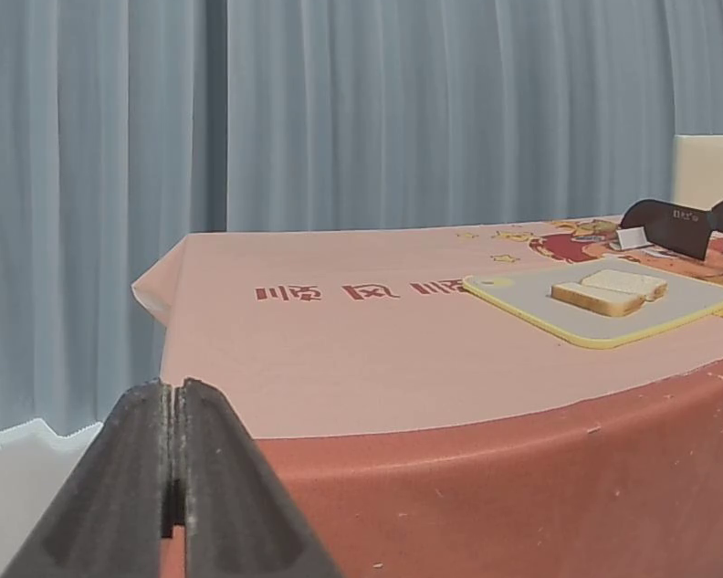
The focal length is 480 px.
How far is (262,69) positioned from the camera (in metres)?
1.146

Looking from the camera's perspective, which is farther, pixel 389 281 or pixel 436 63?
pixel 436 63

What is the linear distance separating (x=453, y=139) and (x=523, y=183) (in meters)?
0.296

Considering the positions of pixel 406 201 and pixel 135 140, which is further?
pixel 406 201

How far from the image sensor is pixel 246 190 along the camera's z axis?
1197 millimetres

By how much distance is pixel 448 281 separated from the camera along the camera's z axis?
0.569 m

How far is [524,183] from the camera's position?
151.7 centimetres

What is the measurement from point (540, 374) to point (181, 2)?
1.154 meters

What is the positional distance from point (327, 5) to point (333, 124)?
1.101 feet

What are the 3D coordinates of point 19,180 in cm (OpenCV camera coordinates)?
(-90.4, -25.8, 103.4)

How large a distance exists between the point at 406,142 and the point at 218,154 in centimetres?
53.4

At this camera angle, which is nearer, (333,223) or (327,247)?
(327,247)

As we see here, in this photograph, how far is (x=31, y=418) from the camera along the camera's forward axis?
1273 millimetres

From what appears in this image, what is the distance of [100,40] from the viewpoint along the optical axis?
3.222ft

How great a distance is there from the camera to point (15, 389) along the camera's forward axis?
1206 mm

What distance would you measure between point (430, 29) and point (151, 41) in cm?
79.4

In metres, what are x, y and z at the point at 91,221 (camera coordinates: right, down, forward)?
(-0.699, -0.155, 1.118)

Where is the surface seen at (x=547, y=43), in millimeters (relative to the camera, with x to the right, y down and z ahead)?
(621, -692, 1396)

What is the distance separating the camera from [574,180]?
158.5cm

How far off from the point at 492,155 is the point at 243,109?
2.459ft

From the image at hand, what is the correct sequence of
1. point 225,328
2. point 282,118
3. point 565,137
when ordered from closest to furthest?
point 225,328 → point 282,118 → point 565,137

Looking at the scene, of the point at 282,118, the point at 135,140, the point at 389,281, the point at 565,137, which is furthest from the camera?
the point at 565,137

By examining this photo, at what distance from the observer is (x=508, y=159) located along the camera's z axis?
143.2 cm
